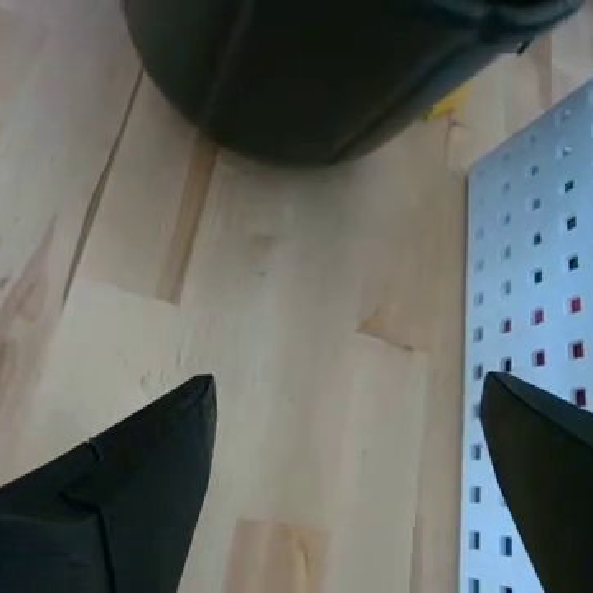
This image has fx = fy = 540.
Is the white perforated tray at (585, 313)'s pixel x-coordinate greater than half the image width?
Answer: yes
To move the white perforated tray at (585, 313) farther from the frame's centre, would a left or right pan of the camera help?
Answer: left
